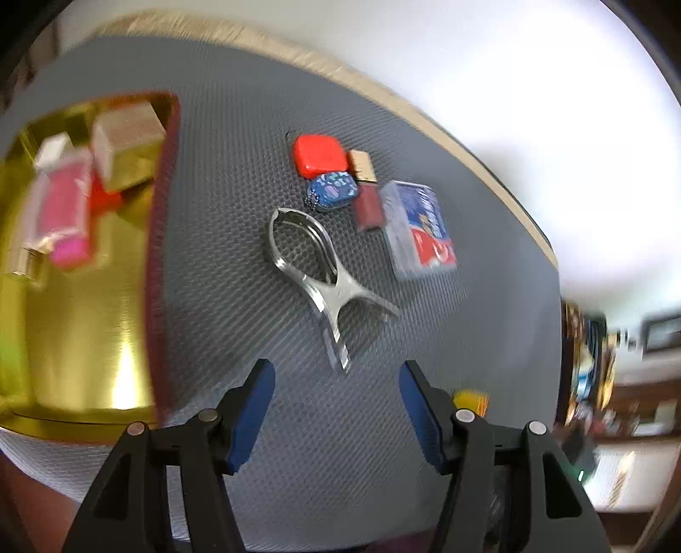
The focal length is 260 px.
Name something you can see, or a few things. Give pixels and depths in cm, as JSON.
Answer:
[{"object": "shiny metal clip", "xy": [317, 272], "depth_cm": 20.8}]

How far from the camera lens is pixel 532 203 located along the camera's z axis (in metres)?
0.435

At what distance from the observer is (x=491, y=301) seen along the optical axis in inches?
12.86

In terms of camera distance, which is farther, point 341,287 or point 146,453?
point 341,287

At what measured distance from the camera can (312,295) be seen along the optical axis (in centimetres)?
19.8

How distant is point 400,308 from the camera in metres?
0.241

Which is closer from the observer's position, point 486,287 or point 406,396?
point 406,396

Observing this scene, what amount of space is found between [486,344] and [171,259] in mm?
365

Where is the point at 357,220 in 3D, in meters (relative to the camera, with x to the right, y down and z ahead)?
(0.019, -0.065, 0.235)

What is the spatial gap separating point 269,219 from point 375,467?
0.237m

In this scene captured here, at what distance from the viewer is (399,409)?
0.221 m

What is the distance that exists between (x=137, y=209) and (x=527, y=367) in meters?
0.572

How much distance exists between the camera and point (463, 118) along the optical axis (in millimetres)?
340

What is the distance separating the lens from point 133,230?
0.150 metres

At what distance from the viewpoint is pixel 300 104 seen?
245 millimetres

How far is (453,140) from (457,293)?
0.292 m

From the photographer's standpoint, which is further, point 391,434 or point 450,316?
point 450,316

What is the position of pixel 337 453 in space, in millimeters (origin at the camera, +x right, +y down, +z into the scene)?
(0, 133, 186)
